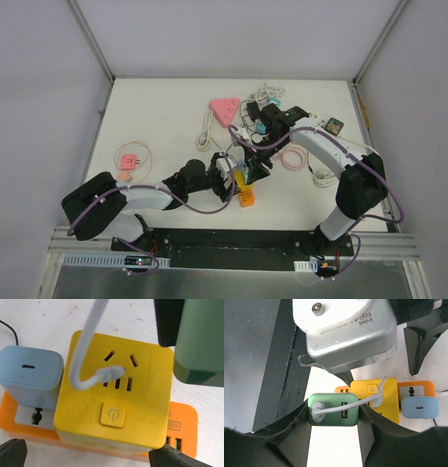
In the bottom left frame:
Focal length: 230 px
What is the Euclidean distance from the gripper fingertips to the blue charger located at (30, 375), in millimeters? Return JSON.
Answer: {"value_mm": 56}
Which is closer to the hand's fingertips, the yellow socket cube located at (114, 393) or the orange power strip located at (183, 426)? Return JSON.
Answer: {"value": "yellow socket cube"}
